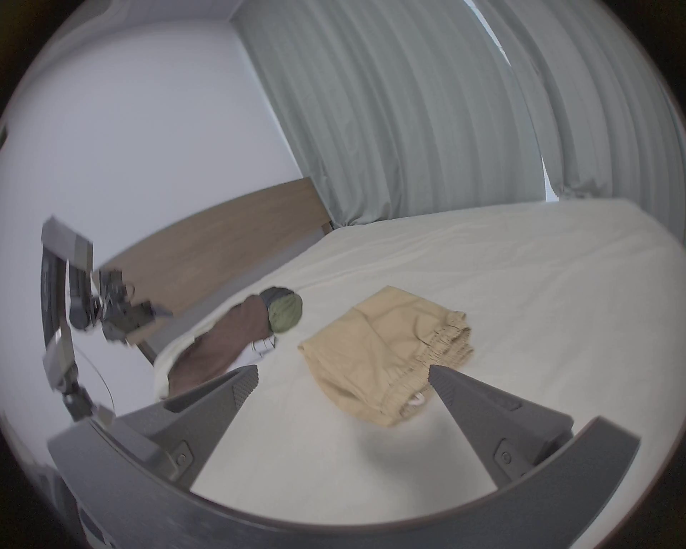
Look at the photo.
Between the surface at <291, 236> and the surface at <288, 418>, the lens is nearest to the surface at <288, 418>.
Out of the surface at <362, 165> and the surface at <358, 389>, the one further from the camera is the surface at <362, 165>.
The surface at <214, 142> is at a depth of 33.3 inches.
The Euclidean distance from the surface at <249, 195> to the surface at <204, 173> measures 11.9 inches.
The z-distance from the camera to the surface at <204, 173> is 32.4 inches.
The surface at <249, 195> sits 39.2 inches from the camera.
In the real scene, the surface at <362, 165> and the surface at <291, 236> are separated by 26.1 inches, point to point.
